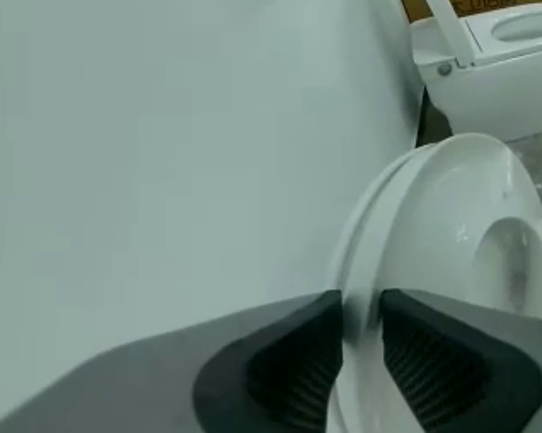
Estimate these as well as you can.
Query: Next, the distance between the spot at 527,91 and the spot at 406,372. Measure in millimeters. No need to be exact. Answer in a sentence.
Result: The estimated distance from the spot at 406,372 to the spot at 527,91 is 1027 mm.
Query: What distance separates the spot at 305,259 from the camera in millimeters? No need to be exact. Answer in a sentence.
Result: The spot at 305,259 has a depth from the camera of 536 mm.
Query: Going by depth from the camera, is the spot at 271,33 the nearer one relative to the spot at 415,120? True or false?
Result: true
Query: Which has the larger distance to the camera, the spot at 447,130 or the spot at 527,91? Answer in a sentence.
Result: Comparing the spot at 527,91 and the spot at 447,130, the more distant object is the spot at 447,130.
Query: I need to know: is the spot at 406,372 over 50 mm from the camera? True or false?
Result: true
Query: Can you tell how far the spot at 351,155 is from the camera in millimeters? No need to be exact. Answer in a sentence.
Result: In camera coordinates, the spot at 351,155 has a depth of 636 mm.
Query: The spot at 415,120 and the spot at 351,155: distance in millimeters? No need to be exact. Answer in a sentence.
Result: Measured in 3D, the distance from the spot at 415,120 to the spot at 351,155 is 635 mm.
